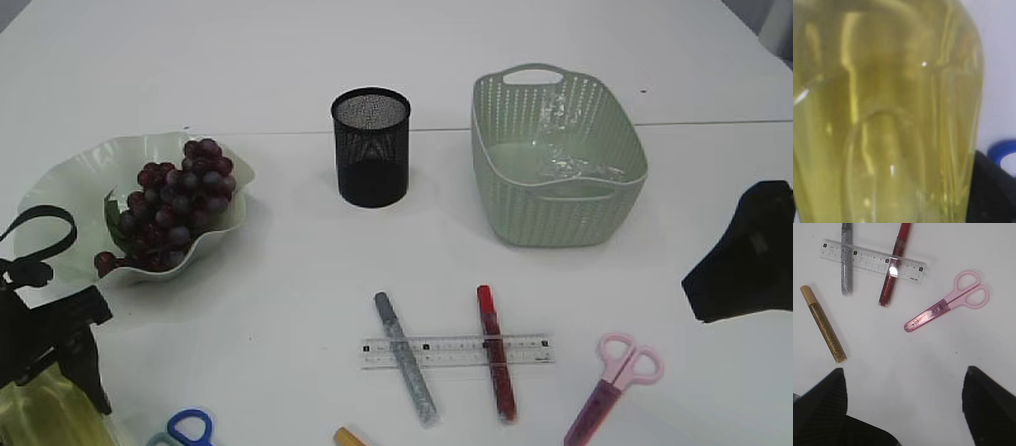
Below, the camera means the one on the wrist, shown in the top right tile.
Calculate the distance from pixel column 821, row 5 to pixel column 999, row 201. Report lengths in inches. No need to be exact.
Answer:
The 3D distance between pixel column 821, row 5 and pixel column 999, row 201 comes to 4 inches.
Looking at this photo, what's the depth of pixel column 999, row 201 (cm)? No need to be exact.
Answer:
From the viewpoint of this photo, pixel column 999, row 201 is 9 centimeters away.
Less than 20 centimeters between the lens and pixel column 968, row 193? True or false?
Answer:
True
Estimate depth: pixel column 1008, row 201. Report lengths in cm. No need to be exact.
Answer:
Relative to the camera, pixel column 1008, row 201 sits at a depth of 9 centimeters.
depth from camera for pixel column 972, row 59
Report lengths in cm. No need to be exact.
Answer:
Measured from the camera, pixel column 972, row 59 is 14 centimeters away.
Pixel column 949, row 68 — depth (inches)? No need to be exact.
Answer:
The camera is separated from pixel column 949, row 68 by 5 inches.
